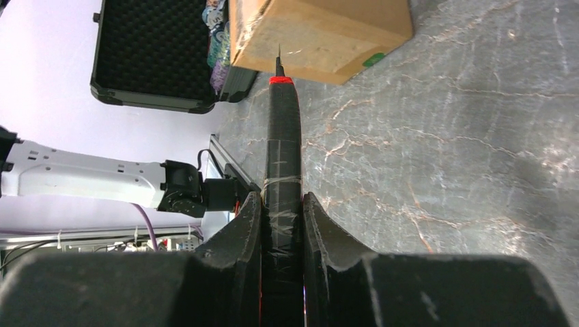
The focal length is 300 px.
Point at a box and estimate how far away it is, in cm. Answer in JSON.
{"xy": [336, 35], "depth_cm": 22.2}
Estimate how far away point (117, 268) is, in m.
0.033
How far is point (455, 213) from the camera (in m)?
0.192
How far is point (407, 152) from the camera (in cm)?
22.8
